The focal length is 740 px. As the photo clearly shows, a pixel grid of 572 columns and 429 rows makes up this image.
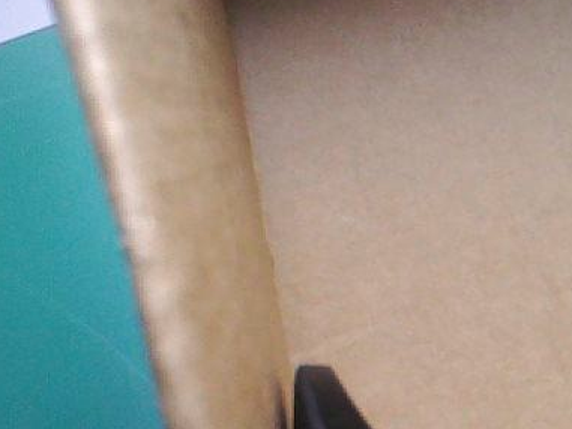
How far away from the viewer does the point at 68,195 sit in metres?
0.43

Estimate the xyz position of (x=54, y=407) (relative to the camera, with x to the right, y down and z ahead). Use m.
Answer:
(-0.120, 0.100, 0.383)

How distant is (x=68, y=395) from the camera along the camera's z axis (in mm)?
385

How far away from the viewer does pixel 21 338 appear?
0.40 m

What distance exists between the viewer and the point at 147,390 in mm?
382

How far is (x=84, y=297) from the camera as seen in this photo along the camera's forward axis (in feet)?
1.33

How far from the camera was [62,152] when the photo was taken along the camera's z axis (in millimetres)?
446

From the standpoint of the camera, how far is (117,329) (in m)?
0.40

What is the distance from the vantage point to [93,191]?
0.43 m

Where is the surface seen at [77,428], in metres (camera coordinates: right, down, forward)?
(-0.107, 0.110, 0.378)

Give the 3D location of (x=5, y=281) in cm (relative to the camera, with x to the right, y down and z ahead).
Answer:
(-15.7, 3.8, 41.3)

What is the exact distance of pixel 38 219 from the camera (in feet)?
1.41
